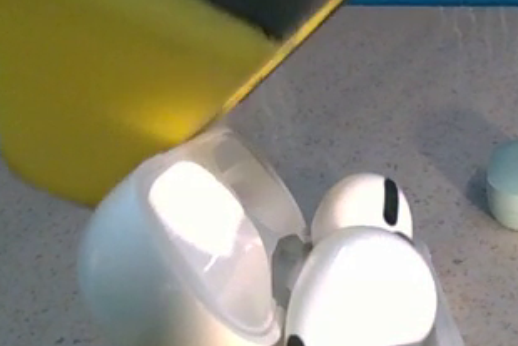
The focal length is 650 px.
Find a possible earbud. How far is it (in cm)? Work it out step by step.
Position in the image: (361, 316)
Endpoints: (289, 305), (436, 305)
Size in the image = 436 − 289 = 147 px
True size ≈ 1.4 cm
Depth = focal length × true size ÷ size in the image = 650 × 1.4 ÷ 147 = 6.2 cm
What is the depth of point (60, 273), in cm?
35.3
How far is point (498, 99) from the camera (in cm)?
46.0
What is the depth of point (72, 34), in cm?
6.5
